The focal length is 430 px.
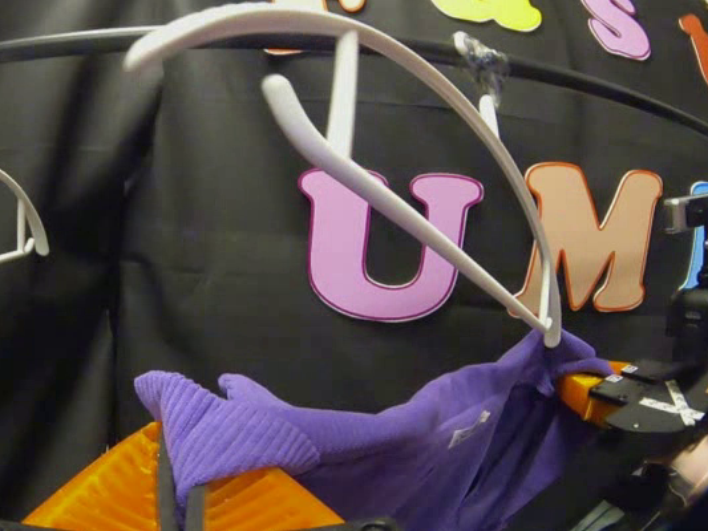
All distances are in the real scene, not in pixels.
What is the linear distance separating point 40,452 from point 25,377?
7.82 inches

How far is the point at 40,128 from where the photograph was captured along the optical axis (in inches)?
18.10

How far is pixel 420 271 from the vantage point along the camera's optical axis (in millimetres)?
732

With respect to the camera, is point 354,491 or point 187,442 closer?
point 187,442

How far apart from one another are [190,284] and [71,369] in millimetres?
295

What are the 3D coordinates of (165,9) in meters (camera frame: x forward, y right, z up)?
(0.729, -0.369, 0.662)

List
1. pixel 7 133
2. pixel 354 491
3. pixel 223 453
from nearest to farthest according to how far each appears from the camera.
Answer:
1. pixel 223 453
2. pixel 354 491
3. pixel 7 133

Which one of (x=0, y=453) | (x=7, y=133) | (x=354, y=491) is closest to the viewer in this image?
(x=354, y=491)

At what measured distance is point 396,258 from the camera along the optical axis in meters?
0.73

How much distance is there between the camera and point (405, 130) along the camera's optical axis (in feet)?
2.31

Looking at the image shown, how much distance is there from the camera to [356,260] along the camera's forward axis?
0.74 metres

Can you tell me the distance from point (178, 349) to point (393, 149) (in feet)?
1.90

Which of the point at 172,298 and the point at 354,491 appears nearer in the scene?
the point at 354,491

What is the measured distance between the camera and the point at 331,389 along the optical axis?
743 millimetres

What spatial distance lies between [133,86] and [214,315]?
520 millimetres

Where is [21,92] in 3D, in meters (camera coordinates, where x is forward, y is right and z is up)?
(0.415, -0.448, 0.285)

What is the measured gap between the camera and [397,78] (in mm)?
697

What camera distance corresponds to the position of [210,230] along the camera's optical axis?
2.439 feet

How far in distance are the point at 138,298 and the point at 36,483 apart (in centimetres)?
49.5

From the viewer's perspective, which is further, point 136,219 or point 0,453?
point 136,219

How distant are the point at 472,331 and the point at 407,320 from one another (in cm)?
12.2

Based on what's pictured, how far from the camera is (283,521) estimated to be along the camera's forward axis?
85 mm

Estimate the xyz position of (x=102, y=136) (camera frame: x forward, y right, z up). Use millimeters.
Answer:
(596, -414, 254)
